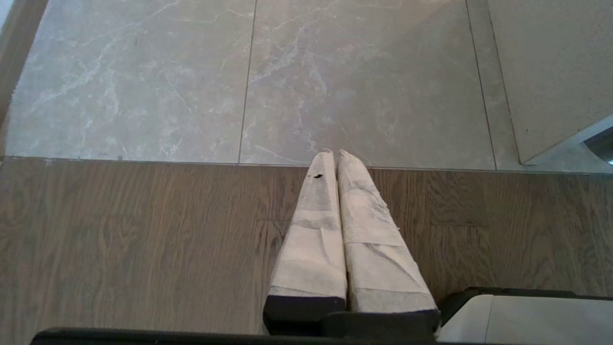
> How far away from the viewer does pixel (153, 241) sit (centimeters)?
The depth is 68.6 cm.
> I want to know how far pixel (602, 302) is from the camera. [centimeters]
Roughly 42.2 cm from the viewpoint.
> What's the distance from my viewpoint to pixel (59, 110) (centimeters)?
It's about 79.7 cm away.
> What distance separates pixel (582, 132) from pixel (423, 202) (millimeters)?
About 318 mm.
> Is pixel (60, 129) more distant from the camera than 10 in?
Yes
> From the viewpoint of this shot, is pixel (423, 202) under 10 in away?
No
